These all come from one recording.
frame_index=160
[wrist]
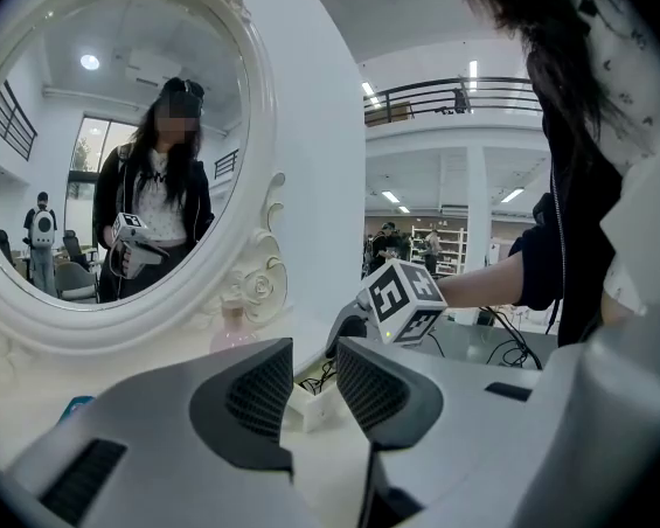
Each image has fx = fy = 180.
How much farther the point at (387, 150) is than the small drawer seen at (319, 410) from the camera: 2115 millimetres.
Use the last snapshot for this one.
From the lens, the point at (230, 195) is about 262 millimetres away.
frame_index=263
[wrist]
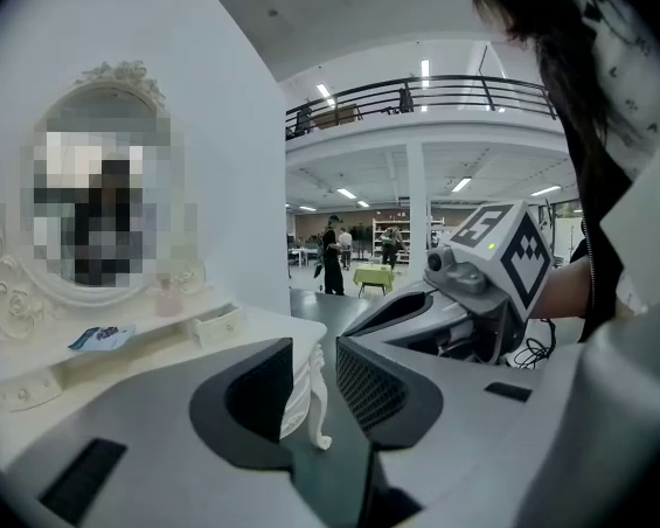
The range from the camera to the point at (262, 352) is 87 millimetres.
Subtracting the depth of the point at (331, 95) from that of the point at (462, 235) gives -2318 millimetres.
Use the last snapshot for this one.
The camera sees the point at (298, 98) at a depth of 3484 millimetres.
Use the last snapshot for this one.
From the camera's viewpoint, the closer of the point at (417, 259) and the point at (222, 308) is the point at (222, 308).
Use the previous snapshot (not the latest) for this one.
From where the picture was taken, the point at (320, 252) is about 516 millimetres away.
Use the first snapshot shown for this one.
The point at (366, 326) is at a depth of 251 millimetres.
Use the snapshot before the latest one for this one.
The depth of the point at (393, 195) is 4053 millimetres.
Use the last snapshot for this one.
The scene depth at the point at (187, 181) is 439 millimetres.
